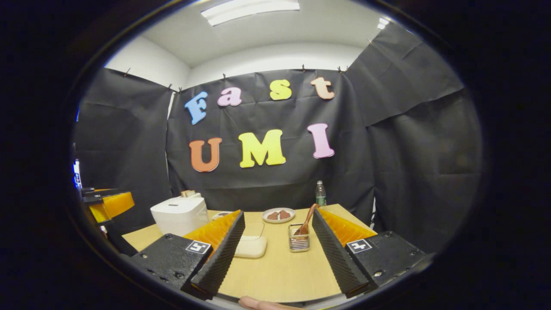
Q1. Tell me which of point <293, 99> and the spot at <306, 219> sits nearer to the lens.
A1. spot at <306, 219>

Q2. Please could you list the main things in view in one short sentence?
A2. In view are two gripper jaws, a light wooden table, a white box-like item, a plate, a bottle, a small container with something brown in it, and colourful letters on a black backdrop.

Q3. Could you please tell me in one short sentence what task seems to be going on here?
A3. A gripper seems to be held over a table of objects, perhaps about to handle one, but the exact task isn't clear.

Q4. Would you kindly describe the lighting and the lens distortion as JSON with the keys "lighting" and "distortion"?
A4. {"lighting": "bright indoor ceiling light", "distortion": "strong fisheye curve with dark edges"}

